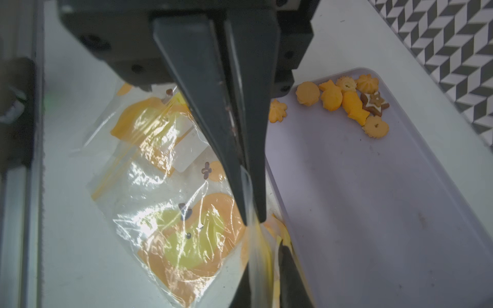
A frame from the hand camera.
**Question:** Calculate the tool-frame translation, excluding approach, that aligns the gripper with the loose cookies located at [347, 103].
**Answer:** 0.172m right and 0.030m up in the gripper's own frame.

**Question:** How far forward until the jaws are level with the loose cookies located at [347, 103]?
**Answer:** Something like 0.261m.

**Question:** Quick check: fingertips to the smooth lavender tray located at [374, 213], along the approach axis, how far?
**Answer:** The smooth lavender tray located at [374, 213] is 0.138m ahead.

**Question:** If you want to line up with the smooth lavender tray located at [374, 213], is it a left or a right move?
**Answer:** Should be right.

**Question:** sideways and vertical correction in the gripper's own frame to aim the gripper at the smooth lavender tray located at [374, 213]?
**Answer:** The sideways and vertical offset from the gripper's axis to the smooth lavender tray located at [374, 213] is 0.184m right and 0.099m down.

